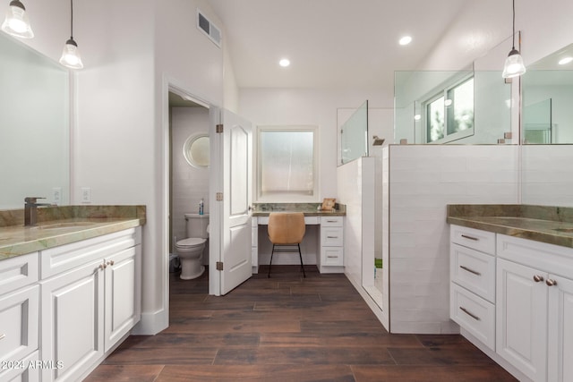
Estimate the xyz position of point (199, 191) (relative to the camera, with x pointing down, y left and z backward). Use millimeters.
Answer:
(14, 1349, -3838)

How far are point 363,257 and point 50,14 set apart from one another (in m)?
3.30

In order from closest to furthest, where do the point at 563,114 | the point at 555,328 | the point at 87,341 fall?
the point at 555,328 < the point at 87,341 < the point at 563,114

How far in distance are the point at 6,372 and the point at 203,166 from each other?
10.1 ft

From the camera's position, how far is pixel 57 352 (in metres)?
1.22

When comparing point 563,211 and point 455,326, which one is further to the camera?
point 455,326

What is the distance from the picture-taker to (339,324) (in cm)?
208

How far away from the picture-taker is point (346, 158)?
3475mm

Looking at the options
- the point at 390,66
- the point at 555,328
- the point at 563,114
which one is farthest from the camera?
the point at 390,66

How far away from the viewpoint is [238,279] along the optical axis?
291 centimetres

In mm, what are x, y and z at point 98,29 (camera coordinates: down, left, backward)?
(-1250, 1462, -1926)

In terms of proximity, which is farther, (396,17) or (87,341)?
(396,17)

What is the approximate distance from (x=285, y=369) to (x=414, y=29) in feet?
11.8

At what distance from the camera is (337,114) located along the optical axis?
3900mm

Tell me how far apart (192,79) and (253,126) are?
1611 millimetres

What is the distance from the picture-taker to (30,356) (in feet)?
3.55

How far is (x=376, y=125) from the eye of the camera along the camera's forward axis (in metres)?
3.83

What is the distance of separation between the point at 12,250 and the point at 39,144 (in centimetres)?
112

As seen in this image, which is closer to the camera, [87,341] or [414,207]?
[87,341]

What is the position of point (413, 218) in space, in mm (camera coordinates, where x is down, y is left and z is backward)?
(217, -992, -1943)

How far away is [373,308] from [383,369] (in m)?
0.77

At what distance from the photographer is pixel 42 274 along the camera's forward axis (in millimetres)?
1139

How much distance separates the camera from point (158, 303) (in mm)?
1983
